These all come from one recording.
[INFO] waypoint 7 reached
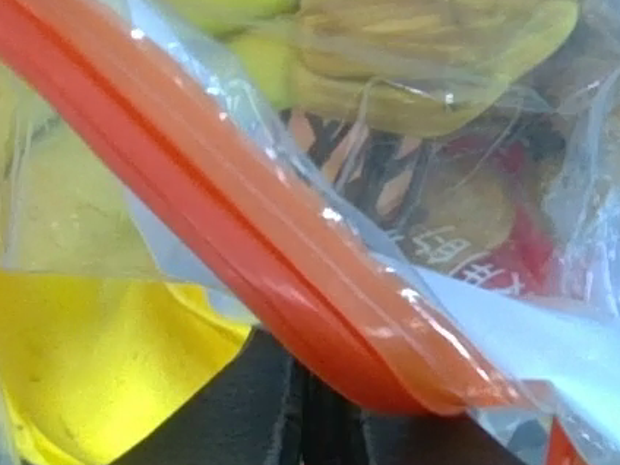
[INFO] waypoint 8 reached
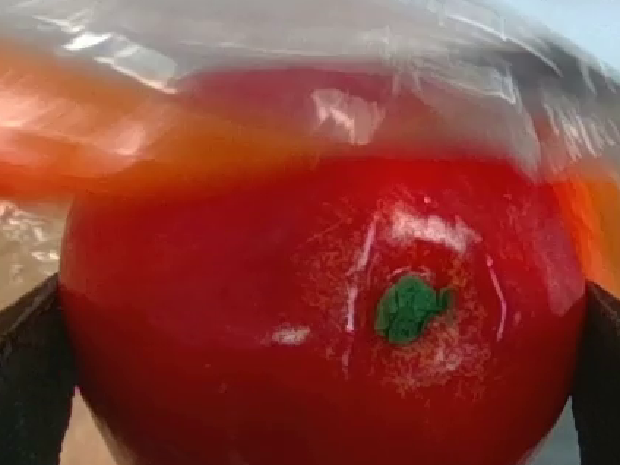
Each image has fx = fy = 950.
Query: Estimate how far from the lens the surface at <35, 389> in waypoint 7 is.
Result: Approx. 8.4 inches.
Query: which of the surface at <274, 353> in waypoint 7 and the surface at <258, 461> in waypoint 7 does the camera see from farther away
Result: The surface at <274, 353> in waypoint 7.
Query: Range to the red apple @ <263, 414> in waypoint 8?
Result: Approx. 4.6 inches.
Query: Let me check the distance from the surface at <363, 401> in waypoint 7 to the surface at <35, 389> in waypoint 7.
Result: Approx. 5.4 inches.
